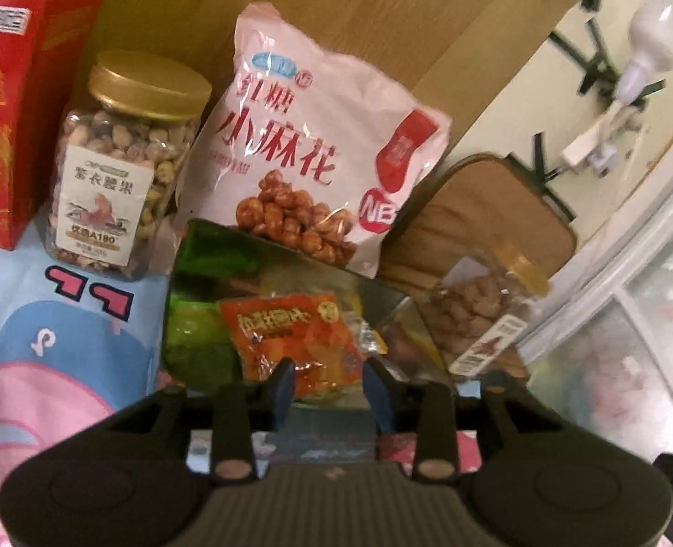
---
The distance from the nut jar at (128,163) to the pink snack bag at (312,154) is 13.4 centimeters.
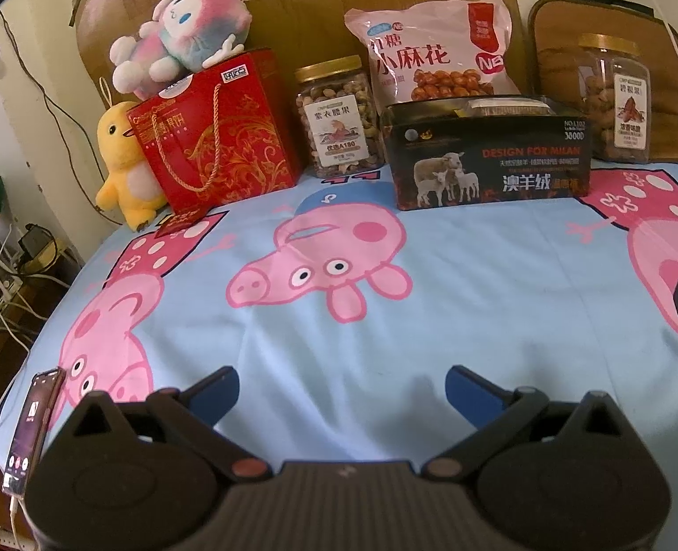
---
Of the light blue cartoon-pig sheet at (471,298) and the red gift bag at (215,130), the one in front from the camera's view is the light blue cartoon-pig sheet.
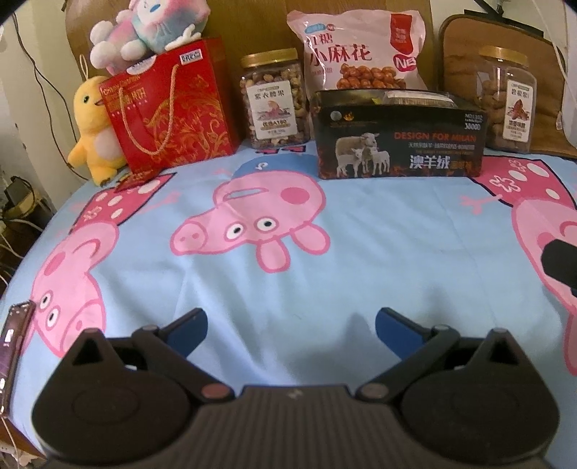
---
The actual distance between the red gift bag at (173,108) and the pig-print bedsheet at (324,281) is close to 34.6 centimeters.
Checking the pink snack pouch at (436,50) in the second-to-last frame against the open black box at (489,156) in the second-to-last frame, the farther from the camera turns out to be the pink snack pouch.
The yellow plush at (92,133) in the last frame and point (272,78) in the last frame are 34.9 centimeters apart.
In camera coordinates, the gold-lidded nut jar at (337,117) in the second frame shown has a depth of 36.5 centimeters.
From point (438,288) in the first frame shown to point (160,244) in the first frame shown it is 30.1 centimeters.
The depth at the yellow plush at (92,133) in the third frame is 35.9 centimeters.
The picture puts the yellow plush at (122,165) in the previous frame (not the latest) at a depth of 41.6 centimeters.
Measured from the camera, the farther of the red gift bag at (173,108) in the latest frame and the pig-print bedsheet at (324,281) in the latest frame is the red gift bag.
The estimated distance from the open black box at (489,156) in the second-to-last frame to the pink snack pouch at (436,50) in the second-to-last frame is 20.0 centimeters.
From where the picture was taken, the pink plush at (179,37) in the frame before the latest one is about 30.2 centimeters away.
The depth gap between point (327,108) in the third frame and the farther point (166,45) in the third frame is 4.2 centimeters.
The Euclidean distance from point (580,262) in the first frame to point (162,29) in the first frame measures 72.4 centimeters.
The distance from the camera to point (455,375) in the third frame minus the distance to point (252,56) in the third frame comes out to -24.8 centimeters.
